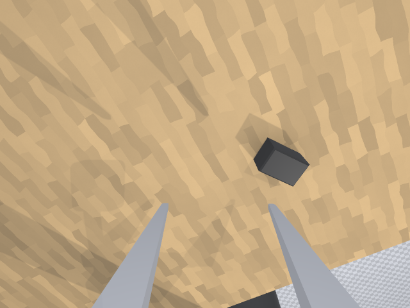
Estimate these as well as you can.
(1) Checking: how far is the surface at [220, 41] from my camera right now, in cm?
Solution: 20.3 cm
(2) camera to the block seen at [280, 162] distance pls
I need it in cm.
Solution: 22.2 cm
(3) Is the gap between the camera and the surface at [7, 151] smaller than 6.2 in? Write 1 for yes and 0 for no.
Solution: 0
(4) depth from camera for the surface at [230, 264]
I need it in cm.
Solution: 30.9 cm
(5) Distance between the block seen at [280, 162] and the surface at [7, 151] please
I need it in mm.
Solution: 250 mm
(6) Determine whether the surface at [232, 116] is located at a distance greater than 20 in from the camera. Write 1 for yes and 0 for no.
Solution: 0
